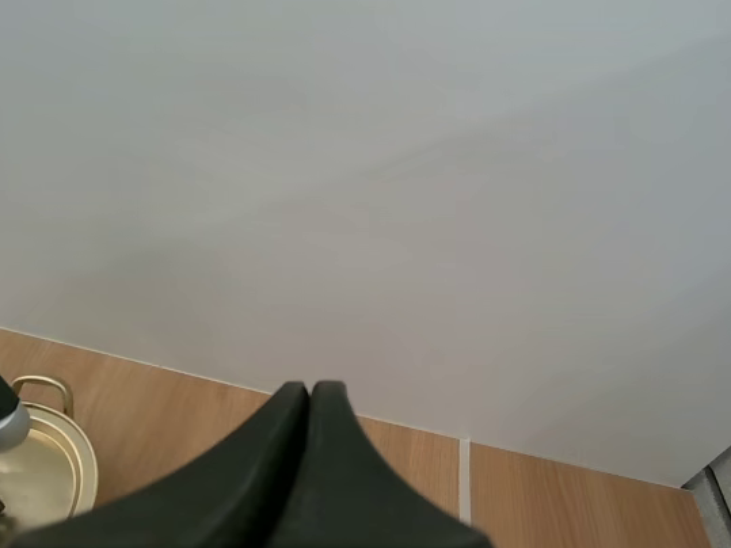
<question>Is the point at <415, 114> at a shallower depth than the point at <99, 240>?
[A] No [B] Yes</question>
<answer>[B]</answer>
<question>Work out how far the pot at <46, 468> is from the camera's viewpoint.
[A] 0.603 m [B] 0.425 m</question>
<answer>[B]</answer>
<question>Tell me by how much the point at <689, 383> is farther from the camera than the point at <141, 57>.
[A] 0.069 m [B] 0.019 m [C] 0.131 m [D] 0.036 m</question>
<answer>[C]</answer>
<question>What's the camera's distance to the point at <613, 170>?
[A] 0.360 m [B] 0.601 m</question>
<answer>[A]</answer>
